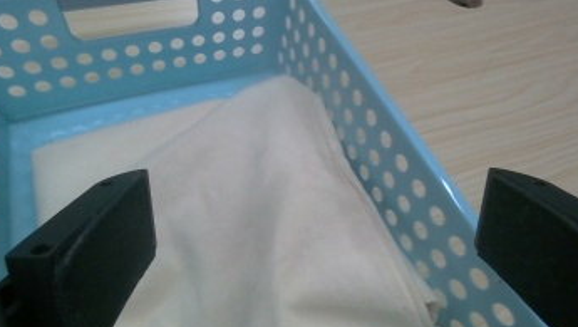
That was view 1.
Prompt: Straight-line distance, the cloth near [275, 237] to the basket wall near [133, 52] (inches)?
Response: 6.2

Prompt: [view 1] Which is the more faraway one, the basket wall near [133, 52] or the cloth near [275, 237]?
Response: basket wall

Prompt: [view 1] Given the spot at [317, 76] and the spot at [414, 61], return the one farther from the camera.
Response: spot at [414, 61]

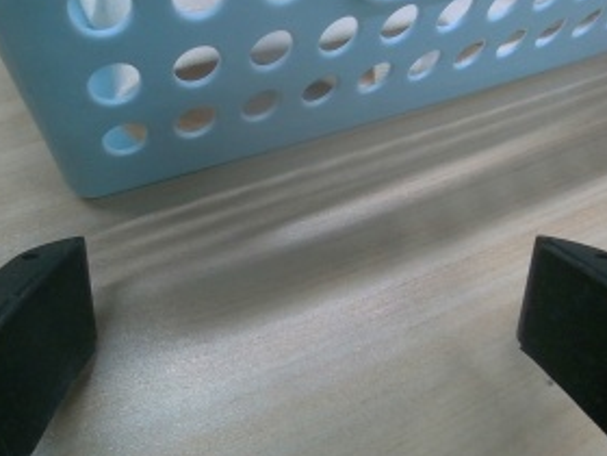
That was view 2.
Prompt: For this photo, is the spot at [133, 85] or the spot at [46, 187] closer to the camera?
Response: spot at [133, 85]

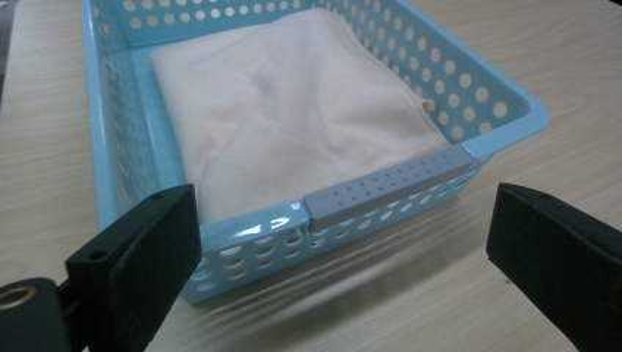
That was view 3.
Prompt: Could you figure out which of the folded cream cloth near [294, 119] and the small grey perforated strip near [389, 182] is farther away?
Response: folded cream cloth

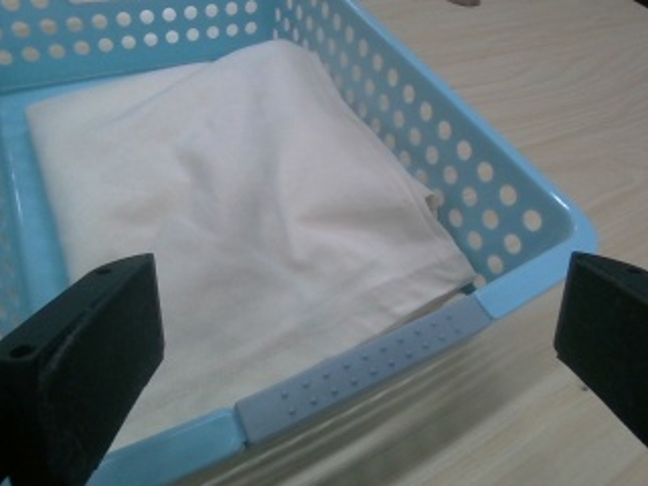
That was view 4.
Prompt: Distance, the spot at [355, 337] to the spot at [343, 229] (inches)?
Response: 2.2

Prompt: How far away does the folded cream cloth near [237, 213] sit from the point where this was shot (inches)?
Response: 7.8

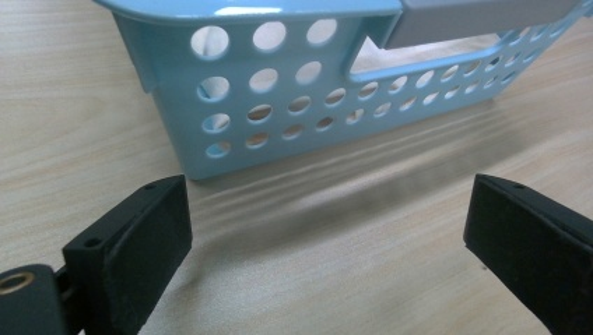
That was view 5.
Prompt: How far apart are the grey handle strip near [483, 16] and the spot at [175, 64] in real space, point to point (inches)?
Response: 3.4

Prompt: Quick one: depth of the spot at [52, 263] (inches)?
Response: 4.1

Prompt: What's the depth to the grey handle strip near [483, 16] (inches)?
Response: 3.4

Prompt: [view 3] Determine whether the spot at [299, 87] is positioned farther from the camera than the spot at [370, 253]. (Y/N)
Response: Y.

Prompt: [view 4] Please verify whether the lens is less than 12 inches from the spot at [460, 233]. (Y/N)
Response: Y.

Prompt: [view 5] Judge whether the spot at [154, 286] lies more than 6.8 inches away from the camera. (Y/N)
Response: N.

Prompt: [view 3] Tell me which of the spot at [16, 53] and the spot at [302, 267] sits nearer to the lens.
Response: spot at [302, 267]

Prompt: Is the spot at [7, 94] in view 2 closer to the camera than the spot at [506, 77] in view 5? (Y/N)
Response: Y.

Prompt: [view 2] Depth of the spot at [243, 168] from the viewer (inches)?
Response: 4.9

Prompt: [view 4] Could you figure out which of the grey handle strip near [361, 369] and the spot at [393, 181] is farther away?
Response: spot at [393, 181]

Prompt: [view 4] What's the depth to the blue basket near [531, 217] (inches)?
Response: 7.2

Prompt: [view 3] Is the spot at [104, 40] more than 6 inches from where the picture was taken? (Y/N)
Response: Y.

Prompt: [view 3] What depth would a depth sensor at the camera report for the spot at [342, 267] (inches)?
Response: 7.6

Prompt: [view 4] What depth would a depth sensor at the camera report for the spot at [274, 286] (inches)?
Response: 7.5

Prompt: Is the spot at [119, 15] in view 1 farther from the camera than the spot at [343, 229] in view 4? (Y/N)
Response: Y.

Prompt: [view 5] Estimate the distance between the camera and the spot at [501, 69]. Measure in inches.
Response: 6.1

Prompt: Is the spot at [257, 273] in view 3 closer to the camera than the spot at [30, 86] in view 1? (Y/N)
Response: Y.

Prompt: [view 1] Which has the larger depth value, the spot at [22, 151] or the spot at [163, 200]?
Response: spot at [22, 151]

